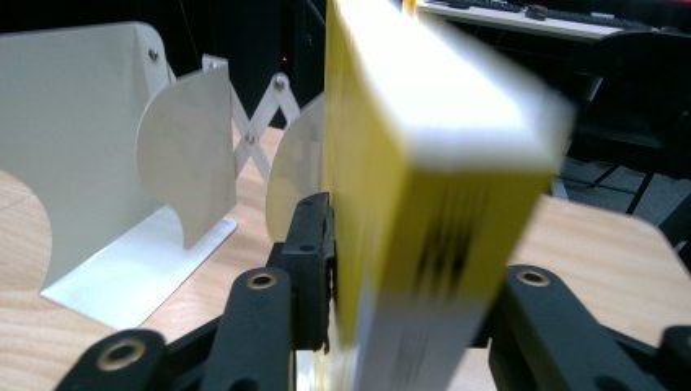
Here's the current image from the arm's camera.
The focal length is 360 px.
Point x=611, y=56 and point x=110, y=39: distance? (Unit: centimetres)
I'd say 156.7 cm.
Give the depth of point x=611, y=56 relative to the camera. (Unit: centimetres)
Maybe 126.6 cm.
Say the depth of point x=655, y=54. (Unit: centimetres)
122.0 cm or so.
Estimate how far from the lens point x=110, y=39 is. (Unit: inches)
Maybe 10.1 in.
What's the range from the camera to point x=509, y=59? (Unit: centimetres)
It's roughly 175.0 cm from the lens.
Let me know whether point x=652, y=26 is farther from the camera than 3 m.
no
